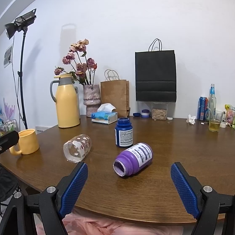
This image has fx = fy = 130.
**Question:** How far does the camera sit from the surface at (222, 63)?
a) 53.0 inches
b) 5.6 inches
c) 25.0 inches
d) 11.8 inches
**Answer:** c

**Question:** Estimate the distance from the camera to the surface at (100, 135).
a) 45.1 inches
b) 11.8 inches
c) 23.1 inches
**Answer:** c

**Question:** Seen from the camera, which is farther off, the toppled purple plastic bottle at (134, 159) or the surface at (187, 158)?
a) the toppled purple plastic bottle at (134, 159)
b) the surface at (187, 158)
**Answer:** b

**Question:** Is the surface at (135, 212) nearer to the point the photo was taken from than the surface at (33, 130)?
a) No
b) Yes
**Answer:** b

**Question:** Using depth, how far is the surface at (100, 135) from the surface at (33, 130)?
a) 5.2 inches
b) 7.9 inches
c) 18.7 inches
d) 12.2 inches
**Answer:** d

